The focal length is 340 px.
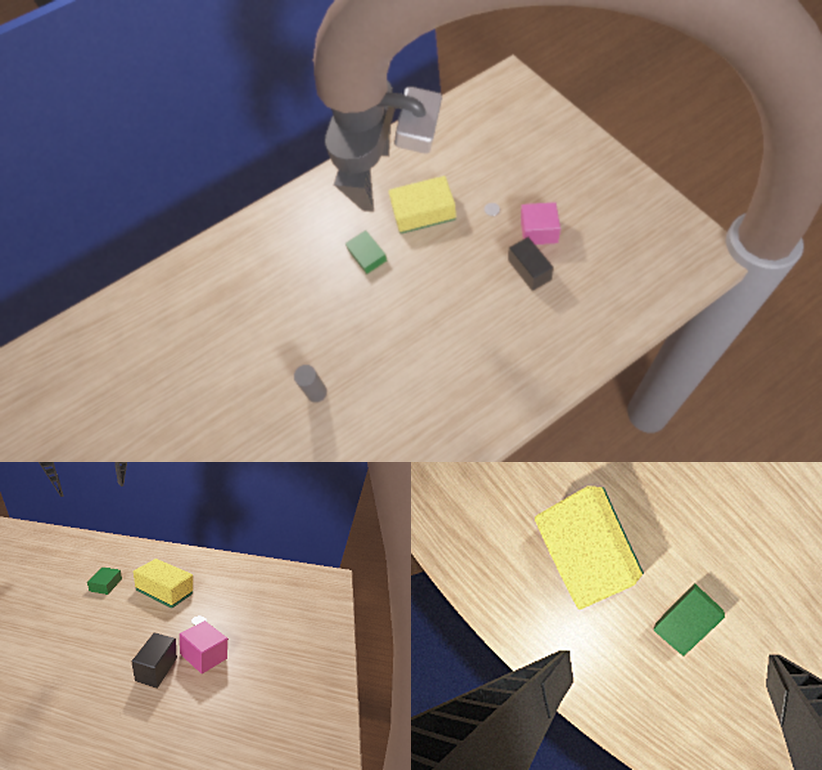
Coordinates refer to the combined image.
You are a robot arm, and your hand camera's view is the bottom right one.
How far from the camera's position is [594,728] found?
0.38 m

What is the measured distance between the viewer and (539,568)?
12.95 inches

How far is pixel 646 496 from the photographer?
0.28 metres

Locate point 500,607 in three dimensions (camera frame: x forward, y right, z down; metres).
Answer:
(0.356, -0.127, -0.007)

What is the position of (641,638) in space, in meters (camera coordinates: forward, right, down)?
(0.326, 0.024, 0.021)

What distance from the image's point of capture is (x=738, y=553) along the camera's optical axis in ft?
0.91

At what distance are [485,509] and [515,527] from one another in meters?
0.04

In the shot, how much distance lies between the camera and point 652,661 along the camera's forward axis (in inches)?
13.06

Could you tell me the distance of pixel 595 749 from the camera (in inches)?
29.56

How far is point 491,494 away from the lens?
318 mm

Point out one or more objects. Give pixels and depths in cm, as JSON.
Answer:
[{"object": "block", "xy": [688, 620], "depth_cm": 28.7}, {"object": "sponge", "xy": [589, 546], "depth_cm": 26.7}]

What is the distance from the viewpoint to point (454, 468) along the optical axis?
0.32 m
